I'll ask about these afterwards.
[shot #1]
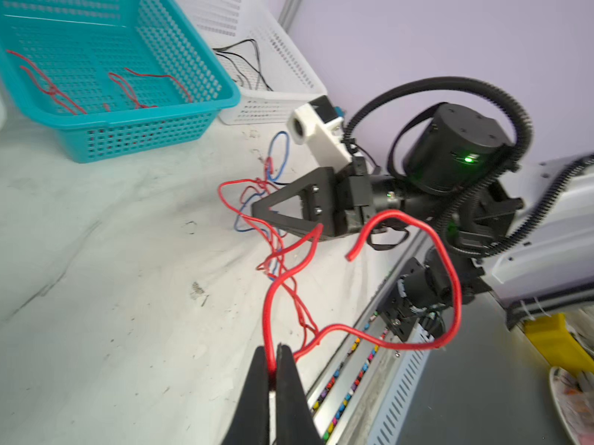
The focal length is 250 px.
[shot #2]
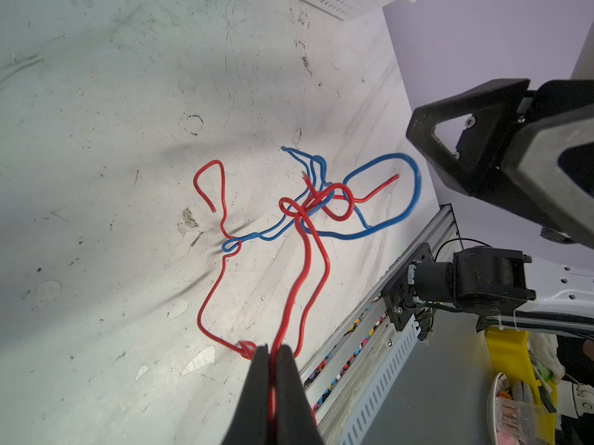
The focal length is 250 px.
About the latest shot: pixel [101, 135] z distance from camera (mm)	175
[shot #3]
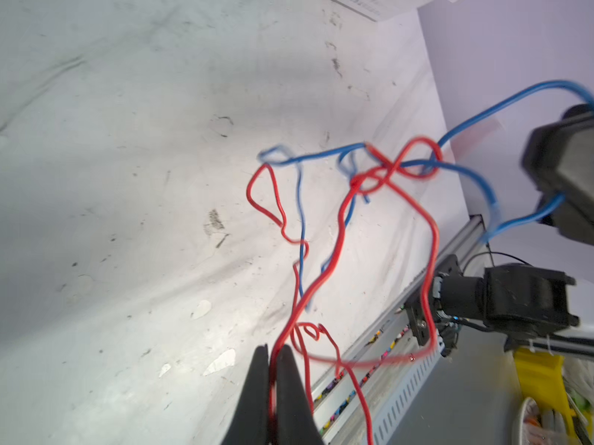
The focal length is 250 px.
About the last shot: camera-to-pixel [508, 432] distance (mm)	603
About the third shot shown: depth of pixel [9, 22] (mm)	140
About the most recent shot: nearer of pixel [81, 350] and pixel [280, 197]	pixel [81, 350]
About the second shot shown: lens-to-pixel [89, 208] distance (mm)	164
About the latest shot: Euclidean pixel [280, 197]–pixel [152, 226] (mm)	128
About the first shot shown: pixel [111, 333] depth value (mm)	249
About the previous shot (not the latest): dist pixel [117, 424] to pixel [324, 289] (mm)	229
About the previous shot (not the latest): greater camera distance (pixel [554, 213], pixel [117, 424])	pixel [117, 424]
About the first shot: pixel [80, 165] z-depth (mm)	307
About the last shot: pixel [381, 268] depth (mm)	370
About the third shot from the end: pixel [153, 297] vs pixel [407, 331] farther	pixel [407, 331]
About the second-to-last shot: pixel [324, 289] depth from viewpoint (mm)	321
